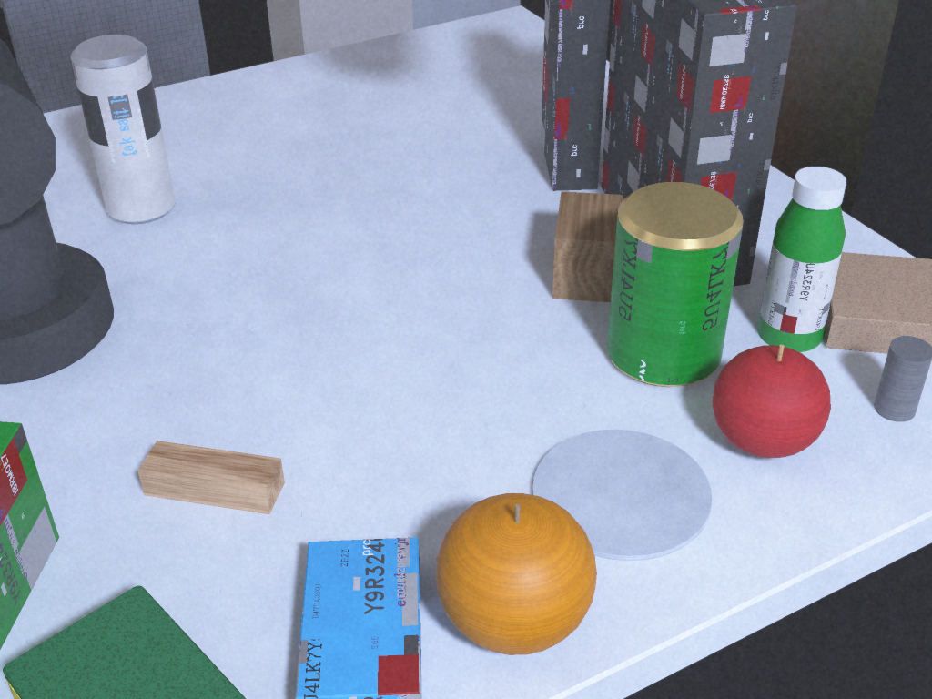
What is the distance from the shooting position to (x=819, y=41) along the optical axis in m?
1.780

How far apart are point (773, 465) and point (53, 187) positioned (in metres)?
0.610

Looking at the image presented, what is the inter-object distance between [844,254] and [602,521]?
0.296 meters

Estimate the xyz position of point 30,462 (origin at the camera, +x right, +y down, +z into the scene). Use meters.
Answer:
(-0.224, 0.058, 0.596)

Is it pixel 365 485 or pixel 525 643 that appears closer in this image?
pixel 525 643

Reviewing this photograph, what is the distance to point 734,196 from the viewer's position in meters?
0.769

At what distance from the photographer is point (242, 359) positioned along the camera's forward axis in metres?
0.758

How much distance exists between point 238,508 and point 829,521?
1.077ft

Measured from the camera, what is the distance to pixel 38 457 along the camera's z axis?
0.687 meters

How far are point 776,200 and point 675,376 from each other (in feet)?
0.843

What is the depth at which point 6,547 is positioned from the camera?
576 mm

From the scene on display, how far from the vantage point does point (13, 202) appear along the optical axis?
0.680m

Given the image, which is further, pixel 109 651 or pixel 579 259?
pixel 579 259

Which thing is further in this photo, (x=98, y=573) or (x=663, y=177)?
(x=663, y=177)

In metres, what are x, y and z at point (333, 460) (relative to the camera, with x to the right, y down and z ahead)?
(-0.078, 0.065, 0.682)

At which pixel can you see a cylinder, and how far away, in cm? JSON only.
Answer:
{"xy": [903, 379], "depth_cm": 68.4}

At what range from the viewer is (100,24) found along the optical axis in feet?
9.033

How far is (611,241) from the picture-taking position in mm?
774

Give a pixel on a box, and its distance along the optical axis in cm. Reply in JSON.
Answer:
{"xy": [697, 100], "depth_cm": 71.8}
